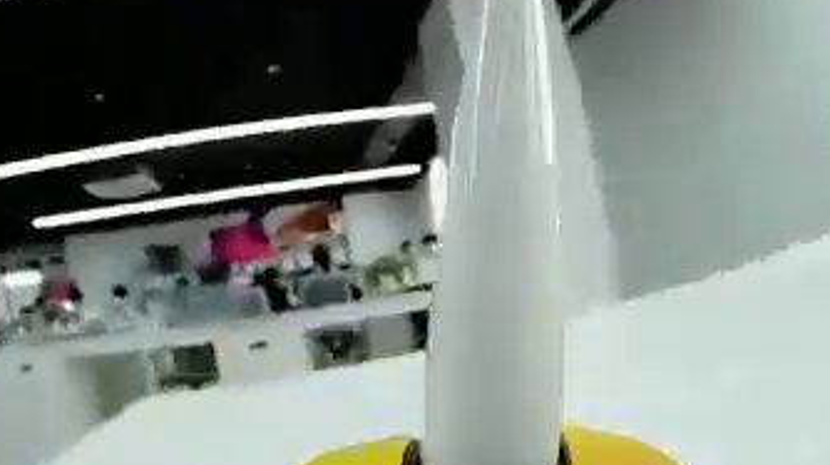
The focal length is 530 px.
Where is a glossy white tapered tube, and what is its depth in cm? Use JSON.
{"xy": [495, 289], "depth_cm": 8.5}
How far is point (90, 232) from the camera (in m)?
4.59
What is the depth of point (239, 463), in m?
0.42
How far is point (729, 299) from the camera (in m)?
0.82
